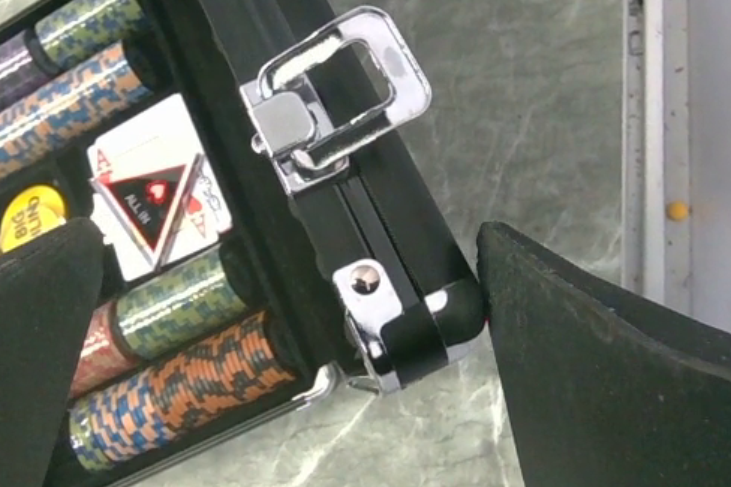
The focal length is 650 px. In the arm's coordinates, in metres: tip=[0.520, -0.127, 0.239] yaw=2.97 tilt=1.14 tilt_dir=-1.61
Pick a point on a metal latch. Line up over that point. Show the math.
Metal latch: pixel (309, 147)
Where the gripper would land: (413, 286)
Gap right in the picture ≈ 0.009 m (measured parallel to the ground, though from here the point appears left of the landing spot)
Gap up in the picture ≈ 0.017 m
Picture right, in the arm's axes = (cos(yaw), sin(yaw)) = (cos(2.97), sin(2.97)) = (-0.985, 0.171)
Picture up, in the arm's axes = (-sin(yaw), cos(yaw)) = (-0.171, -0.985)
Move = gap right × picture right + gap up × picture up = 0.009 × (-0.985, 0.171) + 0.017 × (-0.171, -0.985) = (-0.012, -0.015) m
Target = tip + move = (0.520, -0.127) + (-0.012, -0.015) = (0.508, -0.142) m
Distance to move = √((-0.012)² + (-0.015)²) = 0.019 m
Lined up already (within 0.02 m)? 0.019 < 0.02, so yes
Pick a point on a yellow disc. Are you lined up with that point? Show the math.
Yellow disc: pixel (35, 212)
Where the gripper would land: (413, 286)
Gap right in the picture ≈ -0.236 m
Gap up in the picture ≈ 0.047 m
Picture right, in the arm's axes = (cos(yaw), sin(yaw)) = (cos(2.97), sin(2.97)) = (-0.985, 0.171)
Picture up, in the arm's axes = (-sin(yaw), cos(yaw)) = (-0.171, -0.985)
Move = gap right × picture right + gap up × picture up = -0.236 × (-0.985, 0.171) + 0.047 × (-0.171, -0.985) = (0.224, -0.087) m
Target = tip + move = (0.520, -0.127) + (0.224, -0.087) = (0.744, -0.214) m
Distance to move = √(0.224² + (-0.087)²) = 0.240 m
Lined up (within 0.02 m)? 0.240 ≥ 0.02, so no
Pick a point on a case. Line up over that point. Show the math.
Case: pixel (348, 294)
Where the gripper would land: (413, 286)
Gap right in the picture ≈ 0.017 m (measured parallel to the ground, though from here the point appears left of the landing spot)
Gap up in the picture ≈ -0.013 m
Picture right, in the arm's axes = (cos(yaw), sin(yaw)) = (cos(2.97), sin(2.97)) = (-0.985, 0.171)
Picture up, in the arm's axes = (-sin(yaw), cos(yaw)) = (-0.171, -0.985)
Move = gap right × picture right + gap up × picture up = 0.017 × (-0.985, 0.171) + (-0.013) × (-0.171, -0.985) = (-0.015, 0.016) m
Target = tip + move = (0.520, -0.127) + (-0.015, 0.016) = (0.505, -0.111) m
Distance to move = √((-0.015)² + 0.016²) = 0.022 m
Lined up already (within 0.02 m)? 0.022 ≥ 0.02, so no
